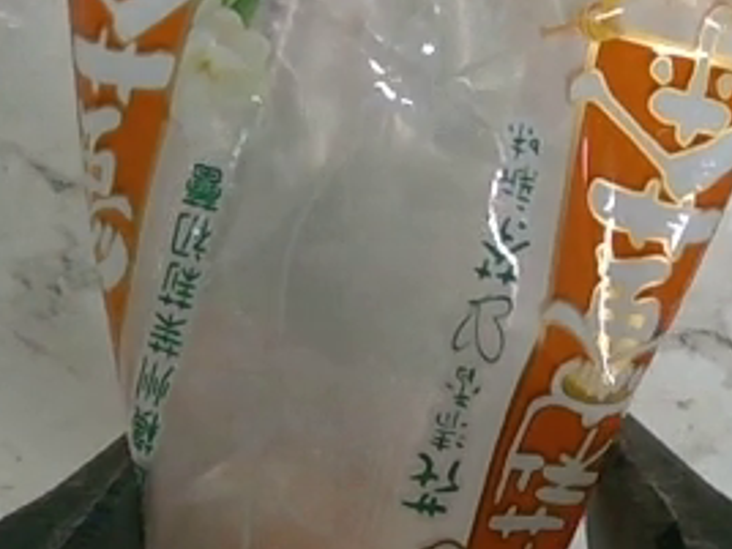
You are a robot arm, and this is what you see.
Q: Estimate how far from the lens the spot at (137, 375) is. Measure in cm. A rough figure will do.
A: 12 centimeters.
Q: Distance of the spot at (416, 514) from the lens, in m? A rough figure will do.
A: 0.12 meters.
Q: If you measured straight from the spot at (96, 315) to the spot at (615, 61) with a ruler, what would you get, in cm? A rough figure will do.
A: 12 centimeters.
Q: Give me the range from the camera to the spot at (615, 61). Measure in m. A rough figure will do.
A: 0.11 meters.
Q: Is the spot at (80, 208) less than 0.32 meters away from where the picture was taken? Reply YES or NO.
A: YES.
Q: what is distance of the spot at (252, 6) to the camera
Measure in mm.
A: 112 millimeters.
